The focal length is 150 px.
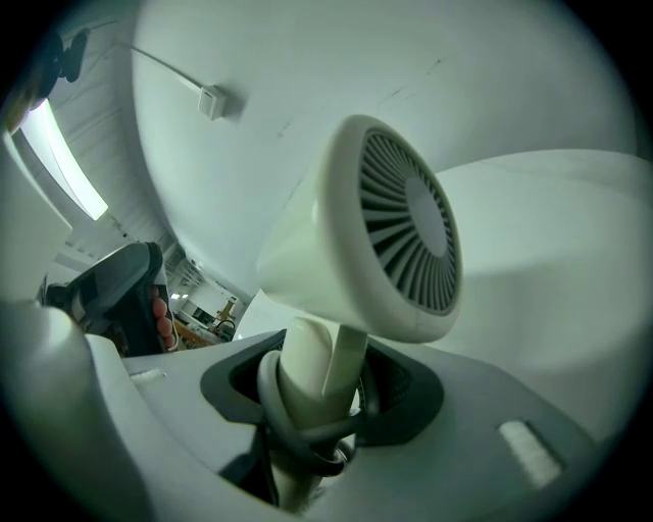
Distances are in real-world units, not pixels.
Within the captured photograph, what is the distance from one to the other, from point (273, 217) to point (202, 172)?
1.435ft

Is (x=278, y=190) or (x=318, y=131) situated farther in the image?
(x=278, y=190)

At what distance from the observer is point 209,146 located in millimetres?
420

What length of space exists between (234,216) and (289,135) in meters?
0.595

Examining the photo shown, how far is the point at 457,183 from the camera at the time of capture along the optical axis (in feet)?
0.621

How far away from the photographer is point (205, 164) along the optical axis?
1.660 feet

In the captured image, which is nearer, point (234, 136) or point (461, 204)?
point (461, 204)

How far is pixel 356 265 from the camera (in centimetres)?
4.5

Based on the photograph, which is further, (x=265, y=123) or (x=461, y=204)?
(x=265, y=123)

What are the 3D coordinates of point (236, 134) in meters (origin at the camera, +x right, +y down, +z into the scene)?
(-0.282, -0.388, 0.359)

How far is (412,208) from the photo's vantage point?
0.065m

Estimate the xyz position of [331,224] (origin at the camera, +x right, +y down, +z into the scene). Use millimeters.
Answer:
(1, -10, 44)

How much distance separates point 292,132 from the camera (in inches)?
12.46

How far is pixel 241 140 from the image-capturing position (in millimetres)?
373

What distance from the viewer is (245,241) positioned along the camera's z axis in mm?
927

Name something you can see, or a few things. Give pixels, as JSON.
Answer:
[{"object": "handle", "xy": [312, 383]}]

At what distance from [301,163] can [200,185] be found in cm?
66.9

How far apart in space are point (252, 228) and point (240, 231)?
6.15 inches
